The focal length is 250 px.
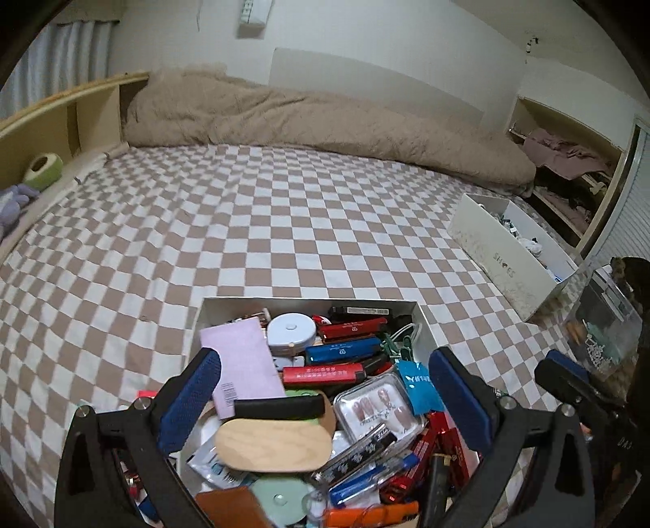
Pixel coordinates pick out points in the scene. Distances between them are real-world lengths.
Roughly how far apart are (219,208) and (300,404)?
42.4 centimetres

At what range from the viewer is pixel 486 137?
0.953m

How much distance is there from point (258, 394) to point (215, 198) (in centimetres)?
44.4

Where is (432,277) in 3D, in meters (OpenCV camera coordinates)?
(0.206, -0.002, 0.435)

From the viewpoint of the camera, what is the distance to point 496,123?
3.378 ft

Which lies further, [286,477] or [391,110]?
[391,110]

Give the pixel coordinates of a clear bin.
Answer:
(601,321)

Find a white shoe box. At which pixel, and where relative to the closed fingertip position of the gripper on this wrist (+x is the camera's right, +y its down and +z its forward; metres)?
(500, 264), offset (0.382, -0.065, 0.308)

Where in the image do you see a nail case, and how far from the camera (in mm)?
(378, 406), 218 mm

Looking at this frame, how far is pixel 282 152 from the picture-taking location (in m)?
0.755

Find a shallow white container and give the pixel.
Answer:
(313, 303)

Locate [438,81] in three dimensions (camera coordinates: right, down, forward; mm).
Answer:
(600, -1018, 880)

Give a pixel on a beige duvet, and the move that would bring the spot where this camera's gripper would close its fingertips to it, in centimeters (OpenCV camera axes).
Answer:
[305,118], offset (-6.4, -62.8, 65.5)

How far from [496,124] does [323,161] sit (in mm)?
1242

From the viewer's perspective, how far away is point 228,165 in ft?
2.044

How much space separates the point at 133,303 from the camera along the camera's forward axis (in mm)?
279

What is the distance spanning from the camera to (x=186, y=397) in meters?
0.074

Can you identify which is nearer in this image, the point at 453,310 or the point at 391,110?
the point at 453,310

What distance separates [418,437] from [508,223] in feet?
2.218

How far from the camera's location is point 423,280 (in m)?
0.423

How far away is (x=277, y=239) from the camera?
43.5 centimetres

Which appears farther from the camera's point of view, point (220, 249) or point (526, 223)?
point (526, 223)
